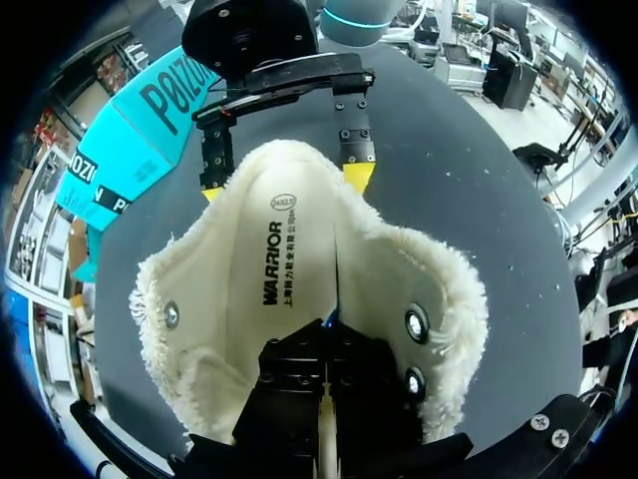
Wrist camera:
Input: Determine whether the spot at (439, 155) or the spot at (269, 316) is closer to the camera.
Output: the spot at (269, 316)
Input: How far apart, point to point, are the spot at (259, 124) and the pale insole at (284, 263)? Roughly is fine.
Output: 19 cm
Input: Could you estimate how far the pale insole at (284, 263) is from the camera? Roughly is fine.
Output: 12 cm
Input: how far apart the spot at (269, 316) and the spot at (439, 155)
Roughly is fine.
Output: 18 cm
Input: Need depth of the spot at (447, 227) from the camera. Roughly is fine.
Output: 13 cm
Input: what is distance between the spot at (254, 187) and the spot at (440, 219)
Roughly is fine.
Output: 13 cm
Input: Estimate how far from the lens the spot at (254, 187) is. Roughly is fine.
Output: 14 cm
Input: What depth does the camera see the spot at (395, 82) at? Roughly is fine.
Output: 20 cm
